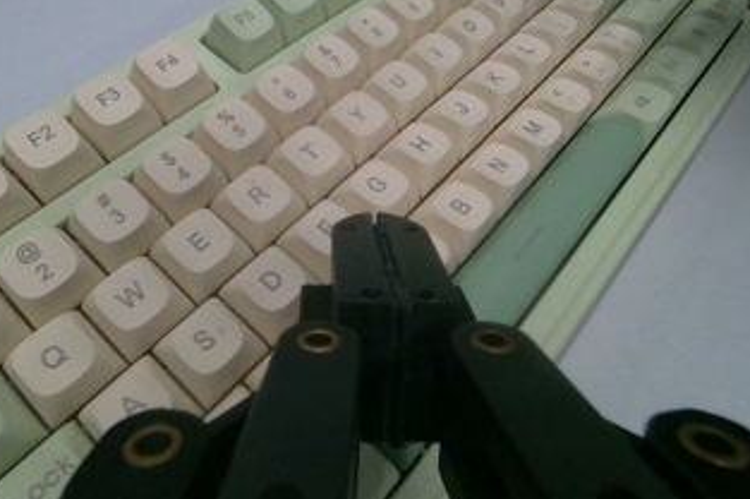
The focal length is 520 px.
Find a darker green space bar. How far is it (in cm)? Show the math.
Pixel: (506, 272)
Endpoints: (523, 198), (579, 240)
Size in the image = sqrt((579 - 523)**2 + (240 - 198)**2) = 70 px
Physical size ~ 1.7 cm
Depth = focal length * physical size / size in the image = 520 * 1.7 / 70 = 12.6 cm
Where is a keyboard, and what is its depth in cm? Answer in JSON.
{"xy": [475, 87], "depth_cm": 15.5}
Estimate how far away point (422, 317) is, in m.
0.071
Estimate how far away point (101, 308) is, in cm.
10.8
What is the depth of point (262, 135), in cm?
13.4
